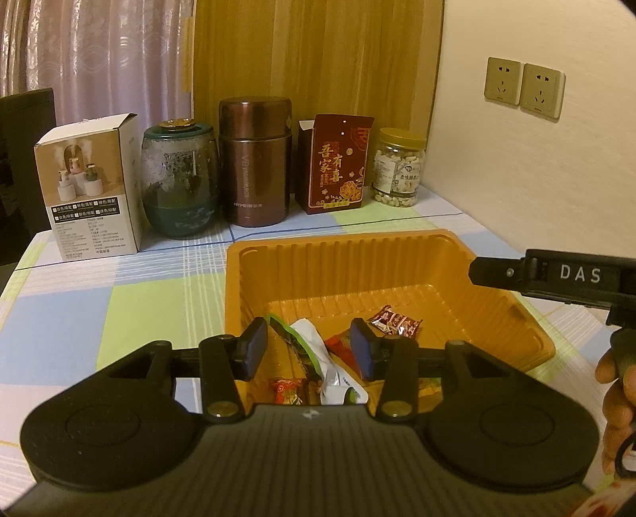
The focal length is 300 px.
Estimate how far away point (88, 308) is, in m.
0.272
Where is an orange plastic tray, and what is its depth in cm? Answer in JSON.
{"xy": [357, 254], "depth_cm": 32.3}
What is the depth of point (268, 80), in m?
0.432
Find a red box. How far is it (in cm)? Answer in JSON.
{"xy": [338, 158], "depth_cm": 45.7}
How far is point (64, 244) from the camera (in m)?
0.316
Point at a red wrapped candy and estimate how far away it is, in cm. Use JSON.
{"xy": [395, 322], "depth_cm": 28.1}
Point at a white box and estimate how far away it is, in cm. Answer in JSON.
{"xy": [93, 191], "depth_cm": 30.0}
